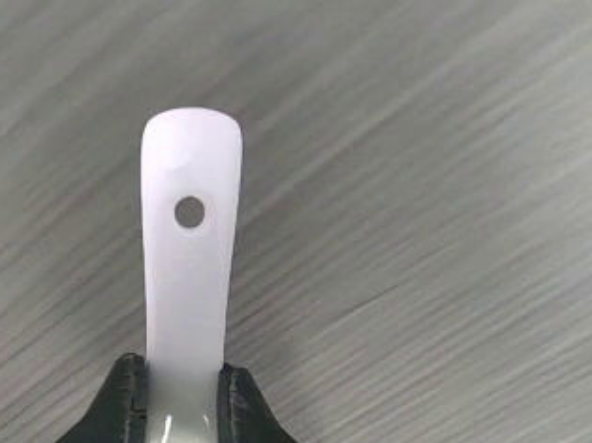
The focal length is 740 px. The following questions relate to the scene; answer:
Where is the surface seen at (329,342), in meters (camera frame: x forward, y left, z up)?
(0.176, -0.008, -0.029)

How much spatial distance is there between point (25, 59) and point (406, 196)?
0.095 metres

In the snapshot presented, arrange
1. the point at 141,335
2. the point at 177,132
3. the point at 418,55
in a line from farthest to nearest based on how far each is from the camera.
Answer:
the point at 141,335
the point at 418,55
the point at 177,132

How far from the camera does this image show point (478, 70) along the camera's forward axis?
16.1cm

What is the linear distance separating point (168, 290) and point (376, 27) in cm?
7.1

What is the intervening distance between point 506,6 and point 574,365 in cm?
7.8

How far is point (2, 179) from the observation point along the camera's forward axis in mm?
181

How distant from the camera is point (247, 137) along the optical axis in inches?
6.71

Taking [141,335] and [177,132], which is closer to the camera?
[177,132]

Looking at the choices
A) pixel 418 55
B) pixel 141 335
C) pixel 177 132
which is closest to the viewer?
pixel 177 132

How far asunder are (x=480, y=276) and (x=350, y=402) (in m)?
0.043

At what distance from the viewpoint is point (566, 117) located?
161 millimetres

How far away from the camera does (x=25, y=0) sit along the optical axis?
0.172 m

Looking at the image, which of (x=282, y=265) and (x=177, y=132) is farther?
(x=282, y=265)

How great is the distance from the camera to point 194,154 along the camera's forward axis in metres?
0.140

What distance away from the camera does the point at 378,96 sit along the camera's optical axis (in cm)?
16.5

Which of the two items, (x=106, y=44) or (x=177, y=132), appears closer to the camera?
(x=177, y=132)

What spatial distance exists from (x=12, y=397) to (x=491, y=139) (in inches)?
5.44

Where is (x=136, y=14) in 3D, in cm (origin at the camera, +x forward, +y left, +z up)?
(16.9, 3.6, 4.7)

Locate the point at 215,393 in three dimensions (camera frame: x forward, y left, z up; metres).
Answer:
(0.144, 0.016, -0.034)

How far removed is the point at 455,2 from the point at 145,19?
67mm

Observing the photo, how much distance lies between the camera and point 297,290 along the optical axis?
17.5 centimetres

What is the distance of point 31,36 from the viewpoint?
173 mm
